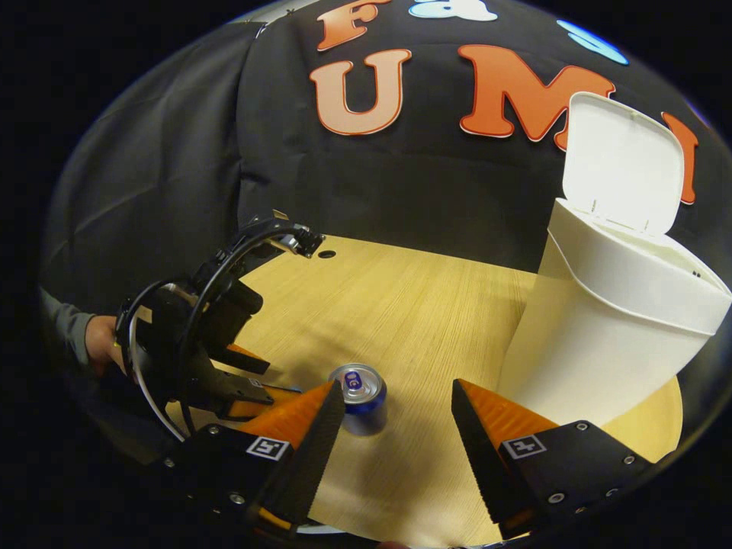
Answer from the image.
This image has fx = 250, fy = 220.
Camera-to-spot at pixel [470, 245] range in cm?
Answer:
61.0
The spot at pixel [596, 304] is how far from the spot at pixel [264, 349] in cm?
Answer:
45.6
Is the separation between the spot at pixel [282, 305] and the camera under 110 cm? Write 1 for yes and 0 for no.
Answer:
1
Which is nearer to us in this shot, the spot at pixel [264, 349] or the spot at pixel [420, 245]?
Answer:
spot at pixel [264, 349]
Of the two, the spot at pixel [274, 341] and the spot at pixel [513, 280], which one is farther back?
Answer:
spot at pixel [513, 280]
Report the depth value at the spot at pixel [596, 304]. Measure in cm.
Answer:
11.4
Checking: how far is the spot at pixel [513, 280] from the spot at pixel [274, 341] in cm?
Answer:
56.4
